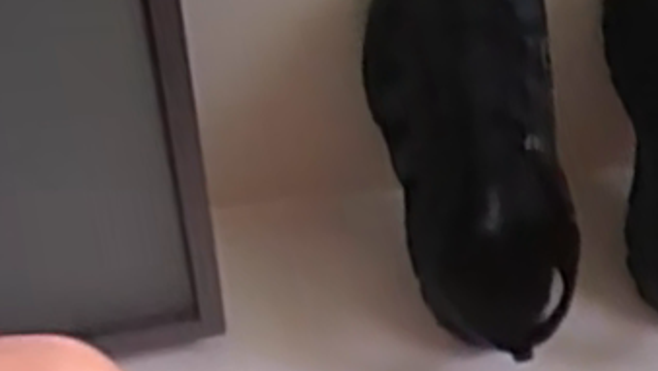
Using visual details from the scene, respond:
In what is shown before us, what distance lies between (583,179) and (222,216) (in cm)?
29.5

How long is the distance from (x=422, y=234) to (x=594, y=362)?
16.5 centimetres

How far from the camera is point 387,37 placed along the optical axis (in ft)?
2.77

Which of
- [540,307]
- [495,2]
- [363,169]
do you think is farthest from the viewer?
[363,169]

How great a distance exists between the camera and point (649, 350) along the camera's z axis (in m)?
0.93

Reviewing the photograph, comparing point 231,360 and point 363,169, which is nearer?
point 231,360

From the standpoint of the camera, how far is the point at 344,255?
1.05m

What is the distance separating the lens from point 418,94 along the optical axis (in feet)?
2.79

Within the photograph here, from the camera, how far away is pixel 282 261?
1069 mm

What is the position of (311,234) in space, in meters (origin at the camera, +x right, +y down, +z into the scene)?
(-0.013, 0.039, 1.052)

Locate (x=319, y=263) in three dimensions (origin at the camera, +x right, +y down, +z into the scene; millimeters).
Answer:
(-7, 62, 1062)

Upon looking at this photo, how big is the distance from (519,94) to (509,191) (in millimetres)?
74

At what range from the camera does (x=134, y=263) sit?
84.1 centimetres

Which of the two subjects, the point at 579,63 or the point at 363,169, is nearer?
the point at 579,63

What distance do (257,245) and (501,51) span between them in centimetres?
33.5

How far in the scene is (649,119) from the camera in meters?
0.88

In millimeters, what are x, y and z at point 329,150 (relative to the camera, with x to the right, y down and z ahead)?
(0, -28, 1043)

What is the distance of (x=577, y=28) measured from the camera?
0.87 metres

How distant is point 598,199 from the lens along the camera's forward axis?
96.9cm

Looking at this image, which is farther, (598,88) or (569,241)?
(598,88)

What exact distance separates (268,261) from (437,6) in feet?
1.08

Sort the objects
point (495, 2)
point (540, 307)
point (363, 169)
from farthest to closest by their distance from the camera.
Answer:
point (363, 169)
point (540, 307)
point (495, 2)

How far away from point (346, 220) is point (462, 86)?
24.1 cm
